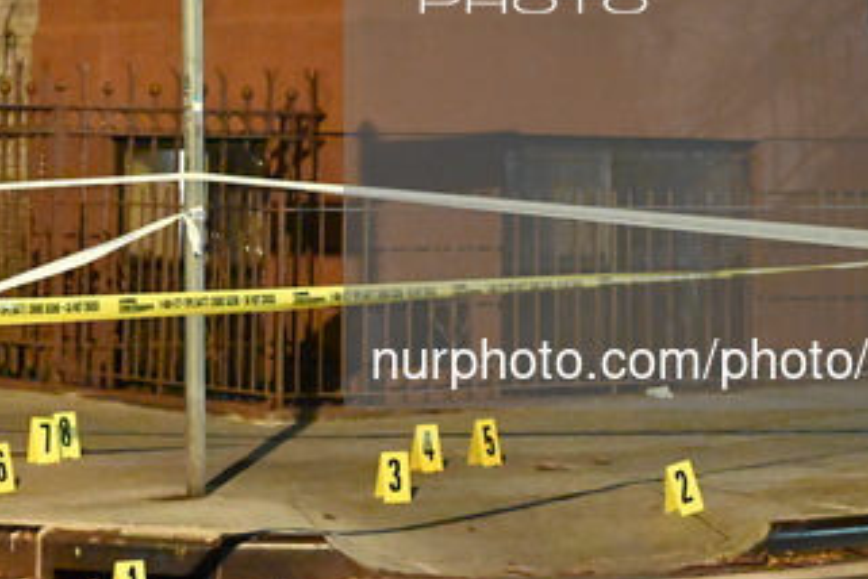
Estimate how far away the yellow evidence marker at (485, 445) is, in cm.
1316.4
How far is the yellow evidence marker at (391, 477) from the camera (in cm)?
1188.3
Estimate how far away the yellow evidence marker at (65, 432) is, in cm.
1317.2
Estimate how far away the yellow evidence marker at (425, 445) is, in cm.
1289.1
